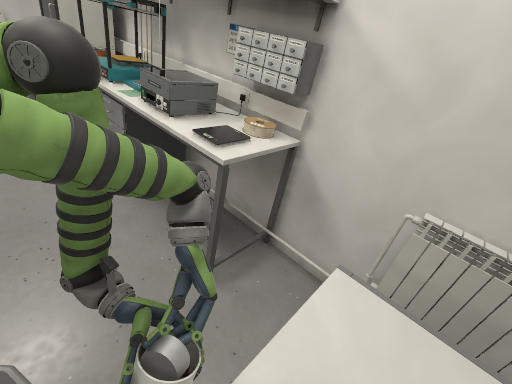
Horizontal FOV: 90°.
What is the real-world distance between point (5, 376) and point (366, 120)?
1.75 metres

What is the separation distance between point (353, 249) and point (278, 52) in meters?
1.21

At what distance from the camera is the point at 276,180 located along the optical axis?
5.996 ft

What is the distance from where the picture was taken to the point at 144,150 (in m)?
0.33

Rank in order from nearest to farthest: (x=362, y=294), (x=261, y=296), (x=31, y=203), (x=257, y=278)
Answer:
(x=362, y=294)
(x=261, y=296)
(x=257, y=278)
(x=31, y=203)

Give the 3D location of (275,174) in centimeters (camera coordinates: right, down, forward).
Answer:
(13.8, -12.4, 181.9)

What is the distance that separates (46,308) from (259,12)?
2.00 m

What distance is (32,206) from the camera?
184.9cm

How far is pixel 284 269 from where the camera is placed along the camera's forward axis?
1.82 m

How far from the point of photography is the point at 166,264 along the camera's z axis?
165.2 cm

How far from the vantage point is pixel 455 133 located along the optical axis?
109.8 cm

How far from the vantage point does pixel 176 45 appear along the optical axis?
7.045 feet

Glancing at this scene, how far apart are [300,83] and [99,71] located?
118.0 cm

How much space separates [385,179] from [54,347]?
176.1 cm

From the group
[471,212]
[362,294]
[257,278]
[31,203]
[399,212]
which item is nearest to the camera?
[362,294]

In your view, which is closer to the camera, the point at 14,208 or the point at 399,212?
the point at 399,212

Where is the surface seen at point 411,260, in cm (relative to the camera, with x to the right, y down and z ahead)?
(75.2, 33.1, 124.0)

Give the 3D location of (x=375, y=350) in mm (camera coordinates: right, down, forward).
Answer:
(296, 393, 636)

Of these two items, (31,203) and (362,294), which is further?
(31,203)

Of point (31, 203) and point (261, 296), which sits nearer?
point (261, 296)

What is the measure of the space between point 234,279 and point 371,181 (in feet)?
3.35

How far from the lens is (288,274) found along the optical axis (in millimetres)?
1785

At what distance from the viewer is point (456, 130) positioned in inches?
43.04
